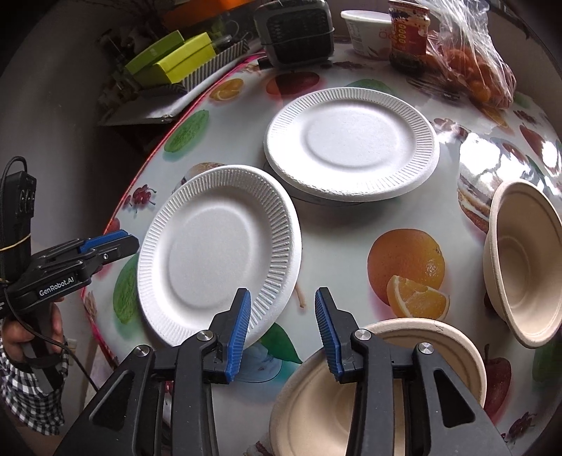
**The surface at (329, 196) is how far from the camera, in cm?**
15.9

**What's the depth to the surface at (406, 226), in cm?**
15.2

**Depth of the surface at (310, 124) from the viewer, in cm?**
21.2

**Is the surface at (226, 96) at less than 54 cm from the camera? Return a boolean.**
true

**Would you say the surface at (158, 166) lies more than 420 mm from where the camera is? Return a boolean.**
false

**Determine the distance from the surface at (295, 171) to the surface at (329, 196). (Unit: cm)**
4.1

